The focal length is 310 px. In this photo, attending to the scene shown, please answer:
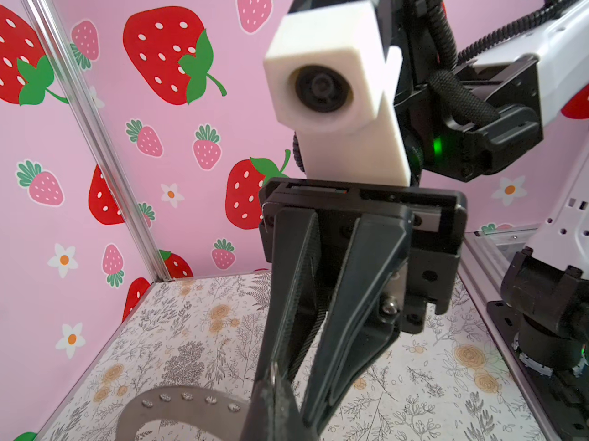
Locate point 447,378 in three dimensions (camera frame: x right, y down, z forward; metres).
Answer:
(0.209, 0.205, 0.438)

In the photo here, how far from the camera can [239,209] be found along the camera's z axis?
0.745 meters

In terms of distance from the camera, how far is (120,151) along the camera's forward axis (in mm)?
712

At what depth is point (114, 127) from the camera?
0.686 meters

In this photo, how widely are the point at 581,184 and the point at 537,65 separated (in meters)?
0.199

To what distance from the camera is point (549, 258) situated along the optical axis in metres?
0.365

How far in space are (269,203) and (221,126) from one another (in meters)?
0.553

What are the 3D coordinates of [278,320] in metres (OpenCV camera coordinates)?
(-0.007, 0.036, 0.118)

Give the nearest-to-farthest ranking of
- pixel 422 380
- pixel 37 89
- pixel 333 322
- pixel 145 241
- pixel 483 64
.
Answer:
pixel 333 322 → pixel 483 64 → pixel 422 380 → pixel 37 89 → pixel 145 241

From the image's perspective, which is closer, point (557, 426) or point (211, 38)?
point (557, 426)

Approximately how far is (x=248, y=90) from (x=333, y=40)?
1.887 feet

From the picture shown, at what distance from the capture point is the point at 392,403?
42.2 centimetres

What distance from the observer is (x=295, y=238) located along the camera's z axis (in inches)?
5.43

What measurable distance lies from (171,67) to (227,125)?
153 millimetres

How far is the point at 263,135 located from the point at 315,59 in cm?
58.1

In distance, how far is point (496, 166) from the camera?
0.673 ft

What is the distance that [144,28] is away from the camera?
588 mm

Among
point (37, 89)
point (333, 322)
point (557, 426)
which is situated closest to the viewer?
point (333, 322)

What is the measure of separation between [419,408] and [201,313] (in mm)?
444

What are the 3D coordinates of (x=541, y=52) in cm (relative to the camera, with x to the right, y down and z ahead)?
(16.3, -10.5, 21.7)

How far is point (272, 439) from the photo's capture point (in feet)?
0.218

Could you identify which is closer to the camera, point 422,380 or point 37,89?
point 422,380
